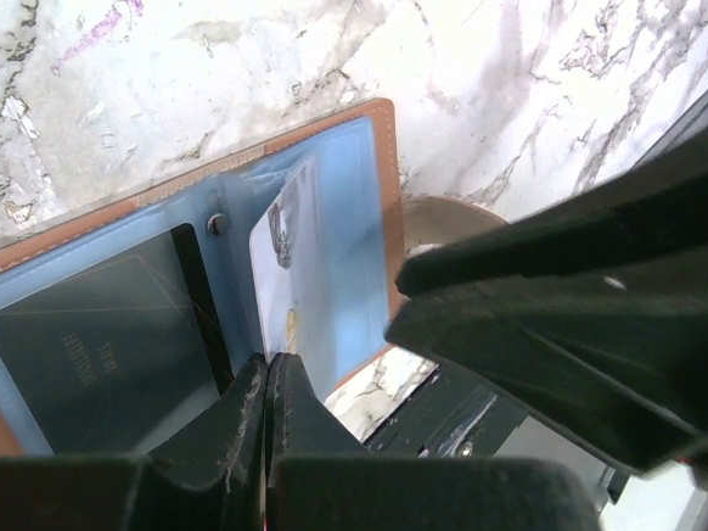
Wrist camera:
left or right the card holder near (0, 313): left
